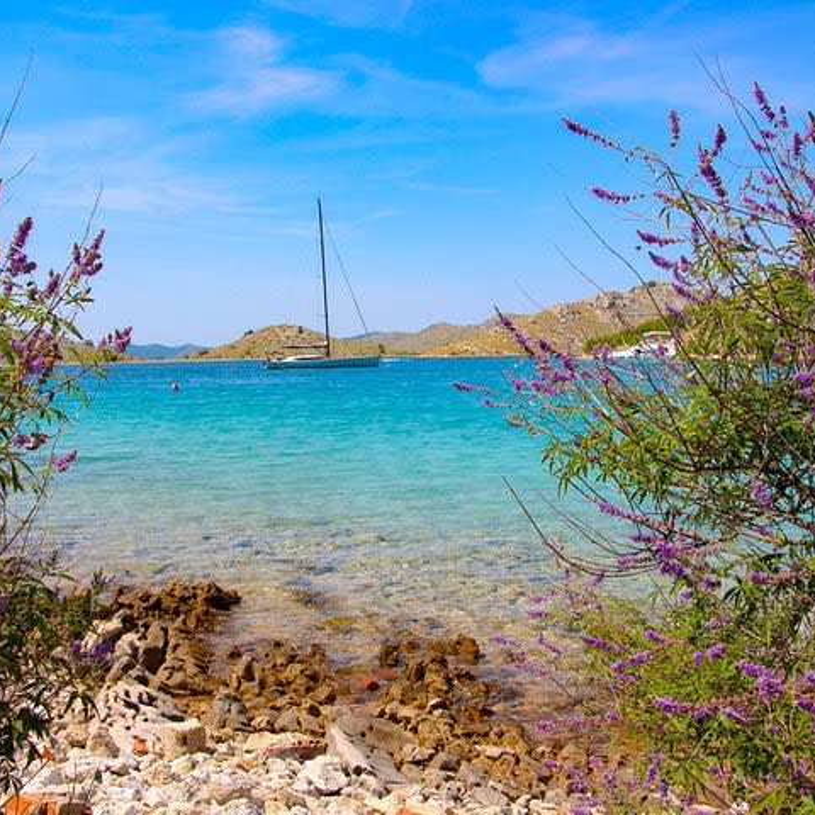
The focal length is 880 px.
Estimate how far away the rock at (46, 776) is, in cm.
549.6
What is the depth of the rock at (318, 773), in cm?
624.2
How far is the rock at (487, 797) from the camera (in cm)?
625.8
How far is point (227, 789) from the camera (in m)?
5.645
